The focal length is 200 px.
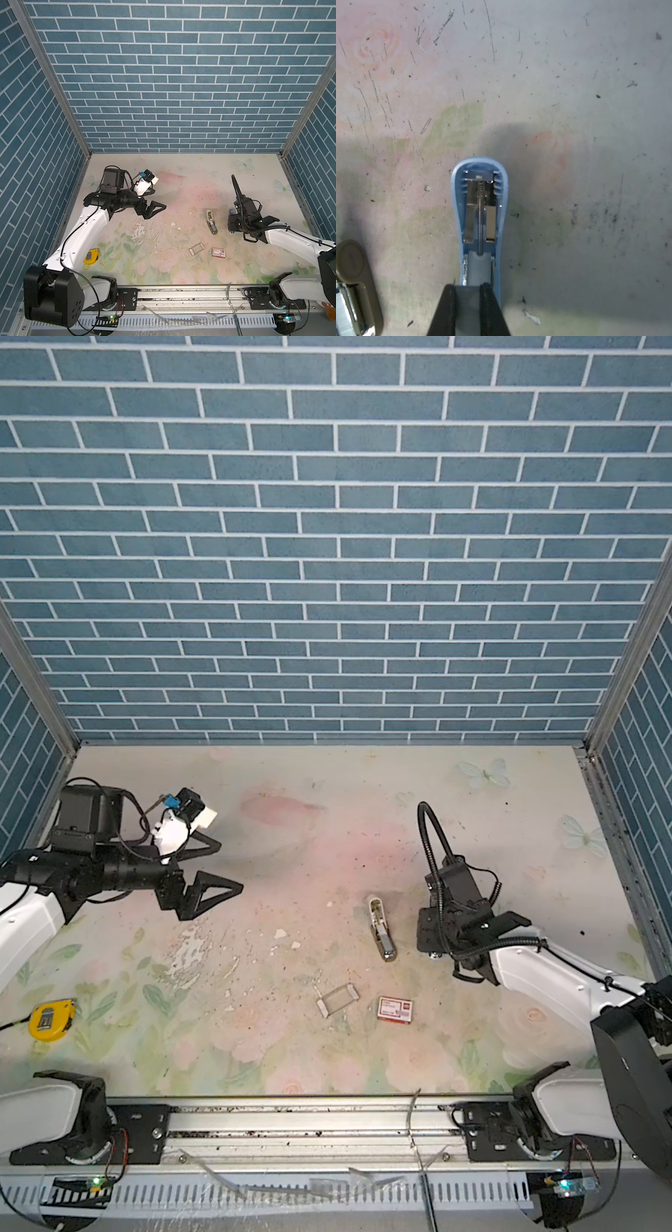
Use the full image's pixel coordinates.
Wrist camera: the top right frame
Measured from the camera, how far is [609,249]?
0.130 metres

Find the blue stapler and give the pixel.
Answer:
[478, 209]

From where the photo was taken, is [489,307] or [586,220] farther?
[586,220]

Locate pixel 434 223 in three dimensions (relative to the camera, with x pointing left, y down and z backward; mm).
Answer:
(47, 35, -128)

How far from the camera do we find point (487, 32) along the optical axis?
0.148 m

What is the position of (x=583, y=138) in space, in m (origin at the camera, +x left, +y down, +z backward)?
(-0.048, -0.016, -0.139)

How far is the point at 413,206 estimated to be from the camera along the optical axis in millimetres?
129

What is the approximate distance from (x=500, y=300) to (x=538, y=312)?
0.022m

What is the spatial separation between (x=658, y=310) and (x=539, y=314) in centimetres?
6.4

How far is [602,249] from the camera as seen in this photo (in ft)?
0.426

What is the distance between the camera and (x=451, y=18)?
149 mm

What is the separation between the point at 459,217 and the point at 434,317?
4.8 cm

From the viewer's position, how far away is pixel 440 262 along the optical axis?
12.4 centimetres

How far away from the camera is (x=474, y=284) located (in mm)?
97

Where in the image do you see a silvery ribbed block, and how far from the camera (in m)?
(340, 304), 0.102 m

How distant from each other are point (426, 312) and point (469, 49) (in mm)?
171

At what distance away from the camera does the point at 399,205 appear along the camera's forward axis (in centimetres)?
12.8

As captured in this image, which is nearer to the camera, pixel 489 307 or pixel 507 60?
pixel 489 307
